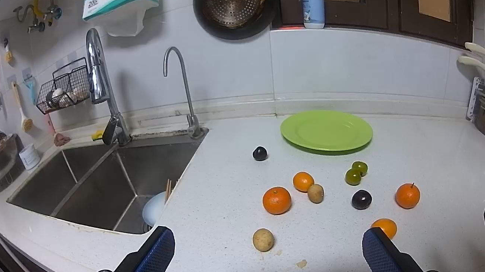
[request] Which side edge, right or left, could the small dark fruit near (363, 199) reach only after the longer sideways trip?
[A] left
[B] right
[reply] [A] left
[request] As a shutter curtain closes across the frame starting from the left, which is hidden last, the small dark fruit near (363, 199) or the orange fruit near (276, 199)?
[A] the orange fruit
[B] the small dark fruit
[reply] [B] the small dark fruit
